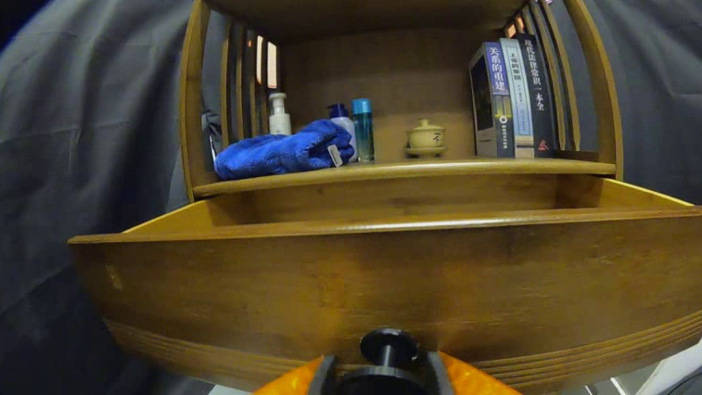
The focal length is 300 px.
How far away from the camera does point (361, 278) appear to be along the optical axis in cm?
12.6

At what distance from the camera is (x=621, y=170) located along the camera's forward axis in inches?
10.53

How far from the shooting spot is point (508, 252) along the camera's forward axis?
112mm

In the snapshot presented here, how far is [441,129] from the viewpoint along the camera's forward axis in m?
0.571

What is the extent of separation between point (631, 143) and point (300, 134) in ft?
4.260

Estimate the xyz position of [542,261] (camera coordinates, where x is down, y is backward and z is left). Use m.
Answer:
(0.030, -0.109, -0.082)

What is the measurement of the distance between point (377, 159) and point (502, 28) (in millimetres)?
509

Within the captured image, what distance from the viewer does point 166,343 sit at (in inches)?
6.50

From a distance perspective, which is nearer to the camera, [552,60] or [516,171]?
[516,171]

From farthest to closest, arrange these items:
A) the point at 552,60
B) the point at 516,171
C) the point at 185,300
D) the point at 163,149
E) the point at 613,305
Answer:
the point at 163,149 → the point at 552,60 → the point at 516,171 → the point at 185,300 → the point at 613,305

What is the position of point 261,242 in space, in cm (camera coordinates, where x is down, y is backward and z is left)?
(2.2, -13.1, 4.0)

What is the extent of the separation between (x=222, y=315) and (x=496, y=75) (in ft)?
1.777

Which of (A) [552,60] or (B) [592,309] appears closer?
(B) [592,309]

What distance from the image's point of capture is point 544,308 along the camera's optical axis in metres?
0.112

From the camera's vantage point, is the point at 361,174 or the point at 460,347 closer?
the point at 460,347

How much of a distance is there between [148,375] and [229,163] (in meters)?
0.777

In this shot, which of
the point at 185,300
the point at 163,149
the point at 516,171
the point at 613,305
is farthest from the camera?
the point at 163,149

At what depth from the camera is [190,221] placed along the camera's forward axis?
1.089ft

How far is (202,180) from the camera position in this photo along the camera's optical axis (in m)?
0.402

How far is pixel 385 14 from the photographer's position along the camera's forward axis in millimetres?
554

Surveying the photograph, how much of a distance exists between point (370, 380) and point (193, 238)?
11.5 cm

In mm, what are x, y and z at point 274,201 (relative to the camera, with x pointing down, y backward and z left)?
(5, -453, 117)

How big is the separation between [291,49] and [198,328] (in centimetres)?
75.7
